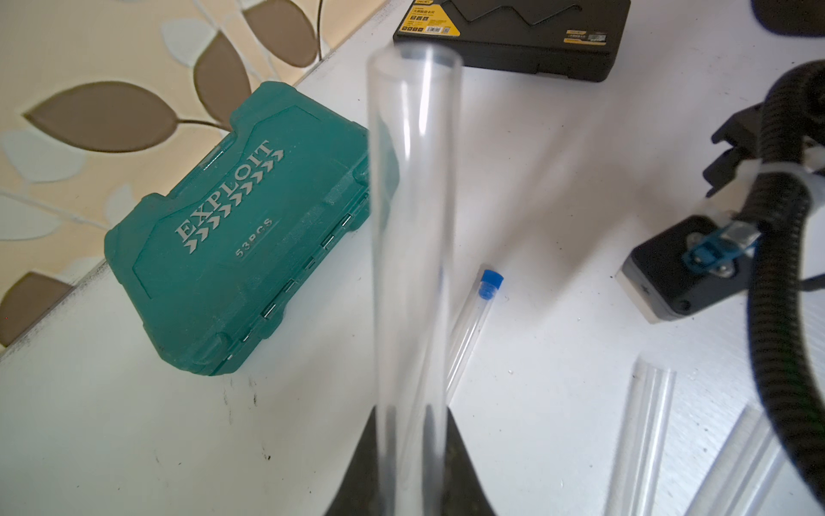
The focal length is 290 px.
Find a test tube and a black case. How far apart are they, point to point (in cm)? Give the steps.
Test tube: at (474, 312), depth ≈ 23.4 cm
Black case: at (531, 36), depth ≈ 30.3 cm
Offset in the image plane ≈ 27.0 cm
Depth offset = 30.3 − 23.4 = 6.9 cm
Straight-line distance = √(offset in the image plane² + depth offset²) = √(27.0² + 6.9²) = 27.9 cm
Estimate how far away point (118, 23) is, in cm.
27.7
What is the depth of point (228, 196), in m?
0.263
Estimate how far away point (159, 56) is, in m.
0.307
